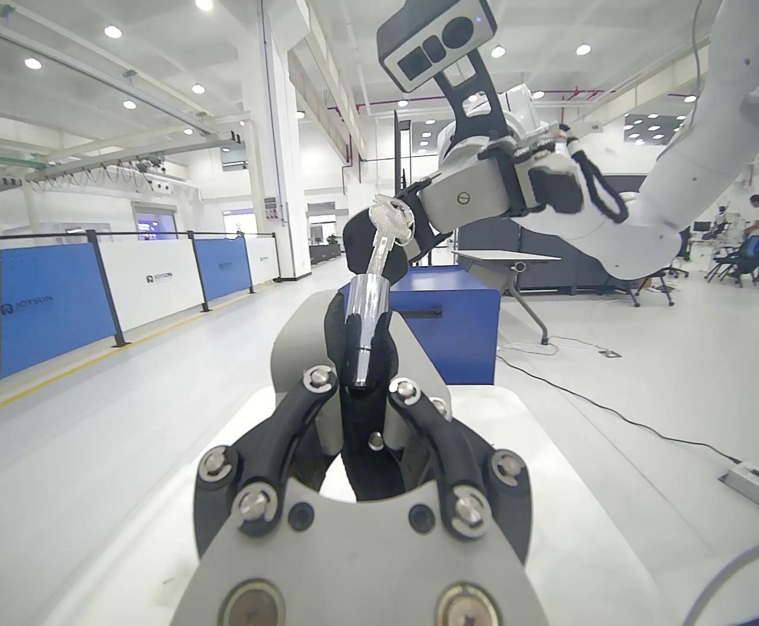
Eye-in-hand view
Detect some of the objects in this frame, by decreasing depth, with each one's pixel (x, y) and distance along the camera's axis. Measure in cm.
white barrier panel: [261, 251]; 592.7 cm
blue barrier panel: [223, 263]; 472.4 cm
white barrier panel: [150, 281]; 333.2 cm
white folding table: [499, 270]; 248.2 cm
blue cabinet: [453, 316]; 68.3 cm

